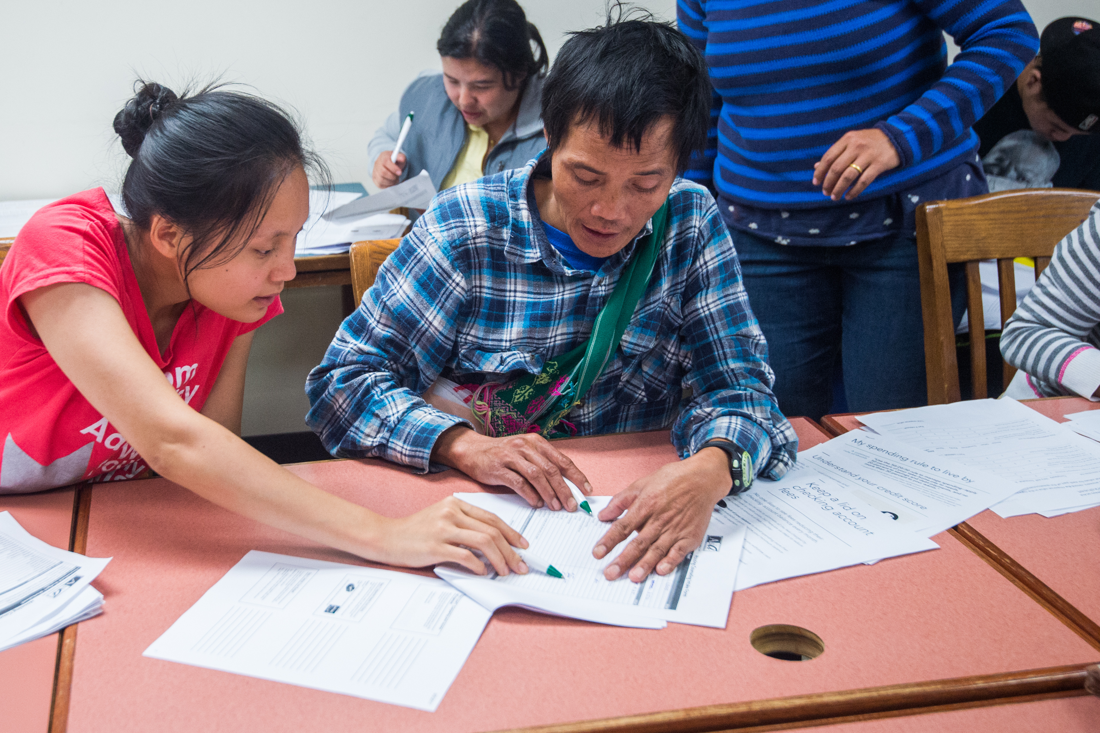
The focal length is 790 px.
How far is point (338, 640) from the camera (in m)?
0.683
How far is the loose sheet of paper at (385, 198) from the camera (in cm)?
224.4
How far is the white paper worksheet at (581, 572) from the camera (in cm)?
76.9
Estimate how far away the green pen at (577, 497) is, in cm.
92.4
